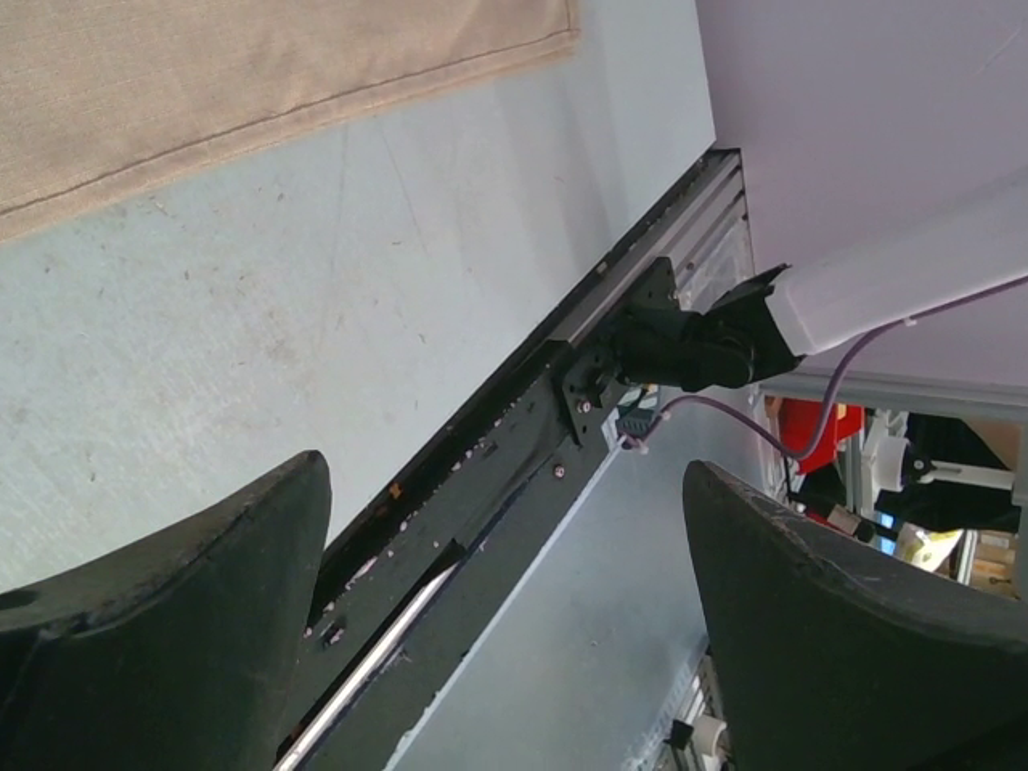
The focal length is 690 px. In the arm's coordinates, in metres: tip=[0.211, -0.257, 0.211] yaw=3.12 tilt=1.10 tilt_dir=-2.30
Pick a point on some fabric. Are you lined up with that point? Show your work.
Fabric: at (18, 111)
Spot straight below the gripper: (105, 390)
Error right in the image ~ -0.022 m
Error up in the image ~ 0.103 m
Image right, in the arm's axes = (cos(yaw), sin(yaw)) = (cos(3.12), sin(3.12)) = (-1.000, 0.022)
Image up, in the arm's axes = (-sin(yaw), cos(yaw)) = (-0.022, -1.000)
Move = error right * image right + error up * image up = -0.022 * (-1.000, 0.022) + 0.103 * (-0.022, -1.000) = (0.020, -0.103) m
Target = tip + move = (0.211, -0.257) + (0.020, -0.103) = (0.231, -0.360) m
Distance to move = sqrt(0.020**2 + (-0.103)**2) = 0.105 m
Lined up (within 0.02 m)? 0.105 >= 0.02, so no
